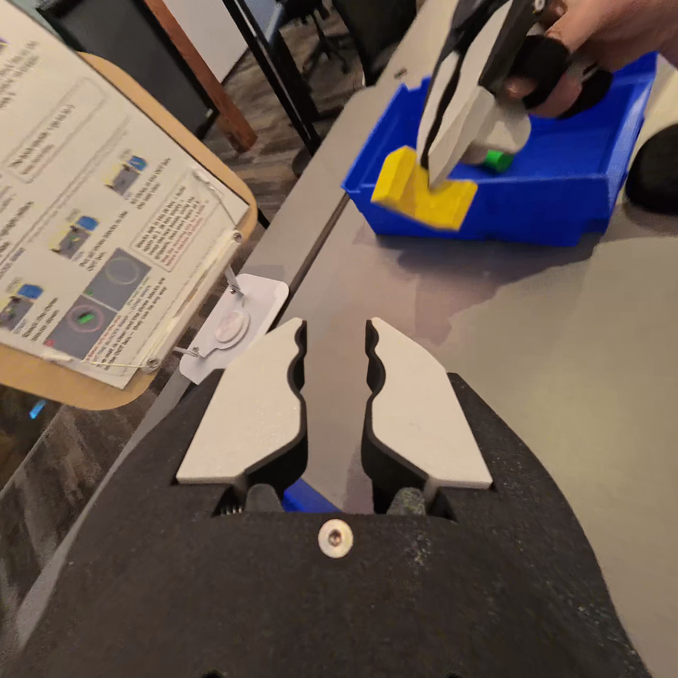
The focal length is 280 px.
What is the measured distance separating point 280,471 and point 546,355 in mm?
313

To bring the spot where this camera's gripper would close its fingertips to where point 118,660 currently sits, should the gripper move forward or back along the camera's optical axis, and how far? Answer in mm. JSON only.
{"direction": "back", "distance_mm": 107}

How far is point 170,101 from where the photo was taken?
715 millimetres

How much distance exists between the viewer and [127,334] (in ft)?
1.081

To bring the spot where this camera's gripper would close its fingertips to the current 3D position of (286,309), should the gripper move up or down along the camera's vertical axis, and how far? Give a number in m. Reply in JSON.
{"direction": "up", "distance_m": 0.043}

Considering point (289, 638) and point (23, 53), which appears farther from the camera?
point (23, 53)

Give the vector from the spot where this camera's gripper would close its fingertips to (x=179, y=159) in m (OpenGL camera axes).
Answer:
(-0.192, 0.210, -0.201)

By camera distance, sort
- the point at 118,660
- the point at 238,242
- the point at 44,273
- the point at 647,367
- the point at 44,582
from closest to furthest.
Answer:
the point at 118,660, the point at 647,367, the point at 44,273, the point at 238,242, the point at 44,582

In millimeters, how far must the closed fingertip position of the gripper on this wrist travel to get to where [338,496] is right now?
251

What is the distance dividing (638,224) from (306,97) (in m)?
2.613

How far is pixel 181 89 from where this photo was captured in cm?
73.6

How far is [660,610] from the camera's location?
7.61 inches

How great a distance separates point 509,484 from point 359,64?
132.16 inches

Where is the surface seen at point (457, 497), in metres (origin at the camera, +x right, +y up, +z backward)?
(0.025, -0.033, -0.060)

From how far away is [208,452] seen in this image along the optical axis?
0.068 m

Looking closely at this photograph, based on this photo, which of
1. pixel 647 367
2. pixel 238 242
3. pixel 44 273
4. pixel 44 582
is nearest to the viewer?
pixel 647 367

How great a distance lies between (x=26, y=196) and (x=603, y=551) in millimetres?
589

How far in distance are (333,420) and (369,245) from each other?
28.0 cm

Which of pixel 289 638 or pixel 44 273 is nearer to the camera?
pixel 289 638

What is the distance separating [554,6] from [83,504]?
241.4 centimetres

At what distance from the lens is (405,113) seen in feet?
1.490

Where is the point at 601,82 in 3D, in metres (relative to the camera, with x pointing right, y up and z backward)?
(0.185, 0.180, -0.200)

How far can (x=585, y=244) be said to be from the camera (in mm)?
317

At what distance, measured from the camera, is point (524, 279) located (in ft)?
1.084

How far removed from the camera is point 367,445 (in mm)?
73

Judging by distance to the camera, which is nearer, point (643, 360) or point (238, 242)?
point (643, 360)

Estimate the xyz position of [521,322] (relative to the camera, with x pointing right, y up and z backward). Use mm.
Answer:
(200, 18, -312)
